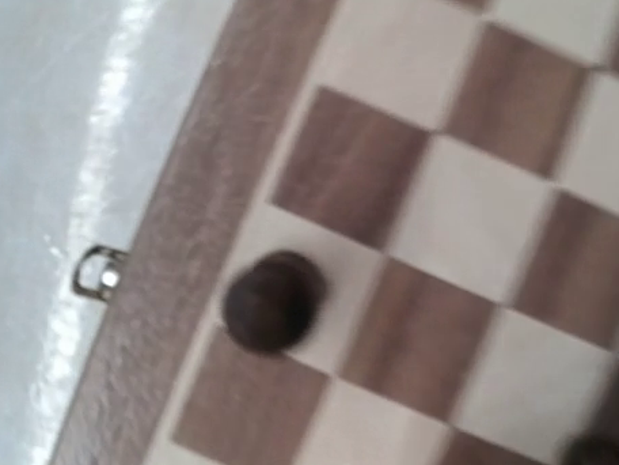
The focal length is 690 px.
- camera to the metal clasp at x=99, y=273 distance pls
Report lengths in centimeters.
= 17.5
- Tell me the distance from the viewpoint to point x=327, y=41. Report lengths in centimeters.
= 15.8
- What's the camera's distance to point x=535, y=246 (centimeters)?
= 15.6
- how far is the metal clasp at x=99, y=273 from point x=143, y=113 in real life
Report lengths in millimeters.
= 45
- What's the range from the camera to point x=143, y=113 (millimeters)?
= 184
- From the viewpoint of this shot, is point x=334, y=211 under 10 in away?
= Yep
